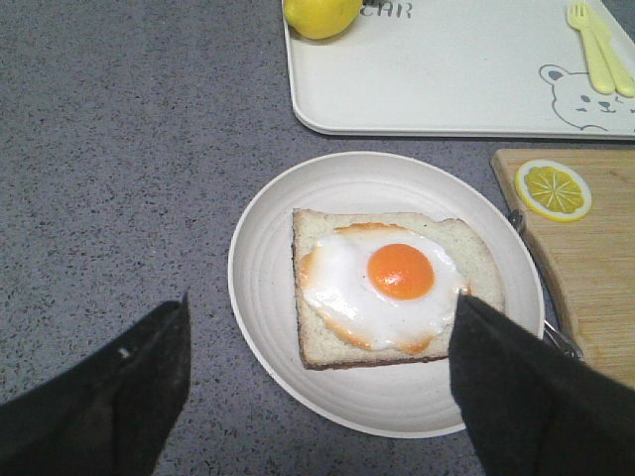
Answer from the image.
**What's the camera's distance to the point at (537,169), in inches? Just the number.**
15.3

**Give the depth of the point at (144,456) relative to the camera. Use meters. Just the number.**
0.087

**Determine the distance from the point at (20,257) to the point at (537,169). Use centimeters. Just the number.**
37.6

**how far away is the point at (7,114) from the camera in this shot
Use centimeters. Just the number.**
38.0

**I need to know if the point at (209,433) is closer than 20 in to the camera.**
yes

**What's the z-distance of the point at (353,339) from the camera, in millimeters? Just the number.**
283

